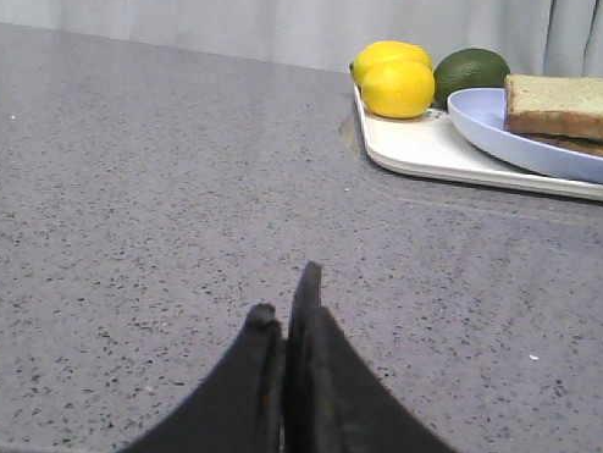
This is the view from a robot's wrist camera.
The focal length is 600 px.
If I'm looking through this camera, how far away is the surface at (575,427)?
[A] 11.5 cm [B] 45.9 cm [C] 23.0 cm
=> [C] 23.0 cm
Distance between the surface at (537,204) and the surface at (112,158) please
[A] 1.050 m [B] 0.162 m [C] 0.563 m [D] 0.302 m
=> [D] 0.302 m
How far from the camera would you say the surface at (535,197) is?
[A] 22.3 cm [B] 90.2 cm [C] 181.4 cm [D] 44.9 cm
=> [D] 44.9 cm
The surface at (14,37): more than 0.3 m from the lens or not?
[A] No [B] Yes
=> [B] Yes
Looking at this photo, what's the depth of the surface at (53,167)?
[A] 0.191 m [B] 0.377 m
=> [B] 0.377 m
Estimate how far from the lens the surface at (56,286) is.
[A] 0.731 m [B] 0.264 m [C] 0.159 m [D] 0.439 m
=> [B] 0.264 m
